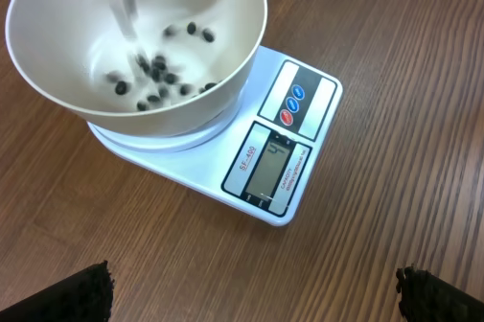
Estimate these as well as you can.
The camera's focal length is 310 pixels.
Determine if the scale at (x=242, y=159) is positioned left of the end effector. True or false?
true
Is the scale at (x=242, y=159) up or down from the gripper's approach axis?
down
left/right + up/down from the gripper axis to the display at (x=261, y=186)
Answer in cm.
0.1 centimetres to the left, then 4.8 centimetres down
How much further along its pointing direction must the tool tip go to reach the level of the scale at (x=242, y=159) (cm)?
around 16.4 centimetres
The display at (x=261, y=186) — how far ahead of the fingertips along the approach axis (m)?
around 0.151 metres
